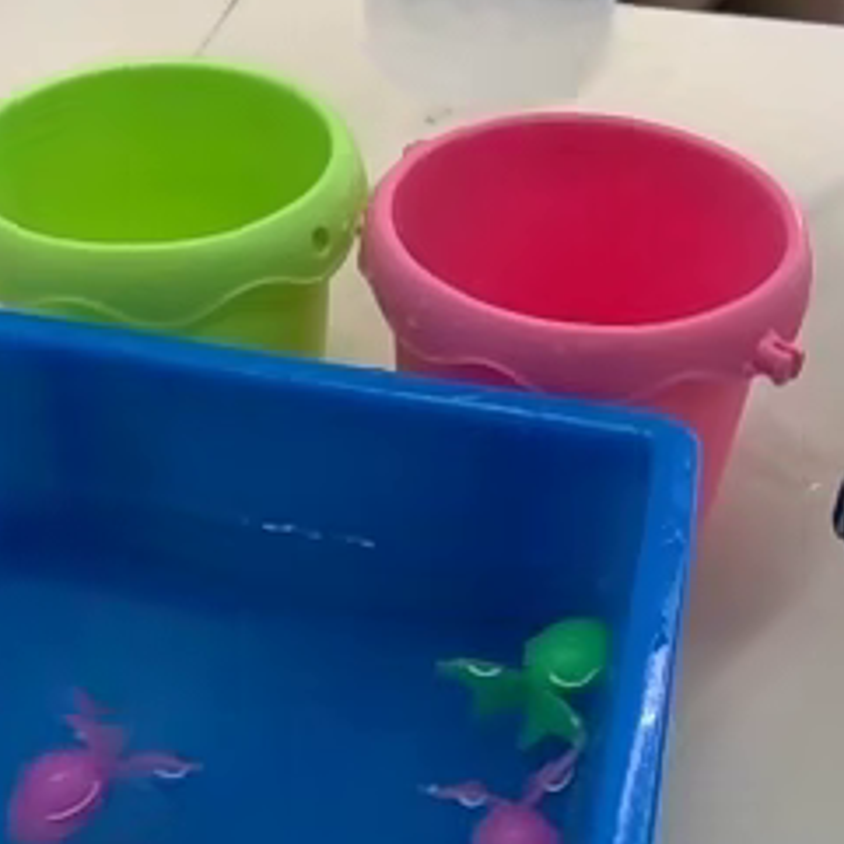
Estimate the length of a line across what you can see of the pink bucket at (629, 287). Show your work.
Actual size: about 12.4 cm
Endpoints: (387, 178), (801, 366)
Apparent size = sqrt((801 - 387)^2 + (366 - 178)^2) = 455 px
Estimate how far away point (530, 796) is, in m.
0.31
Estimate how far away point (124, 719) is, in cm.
33.2
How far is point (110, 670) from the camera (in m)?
0.35
